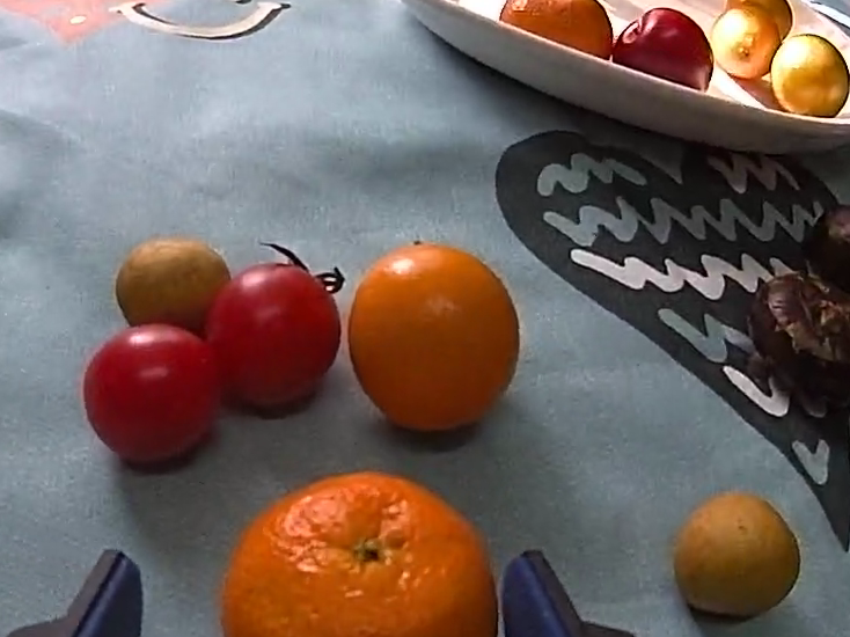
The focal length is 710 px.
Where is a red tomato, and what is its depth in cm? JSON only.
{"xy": [148, 382], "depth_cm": 13.9}
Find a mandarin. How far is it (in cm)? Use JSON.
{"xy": [361, 613], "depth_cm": 9.7}
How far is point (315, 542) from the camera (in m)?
0.10
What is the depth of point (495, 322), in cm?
14.4
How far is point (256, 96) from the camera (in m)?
0.24
